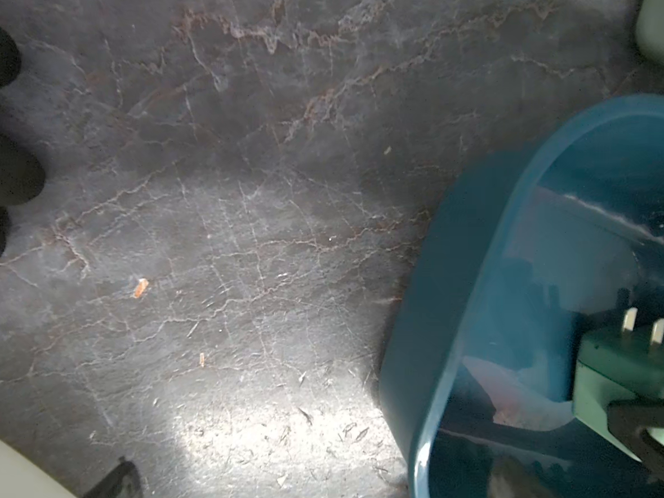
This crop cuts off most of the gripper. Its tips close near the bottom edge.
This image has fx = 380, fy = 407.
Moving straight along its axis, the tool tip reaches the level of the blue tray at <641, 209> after 12 cm.
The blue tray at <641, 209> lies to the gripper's right.
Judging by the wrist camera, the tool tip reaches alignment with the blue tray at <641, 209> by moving up.
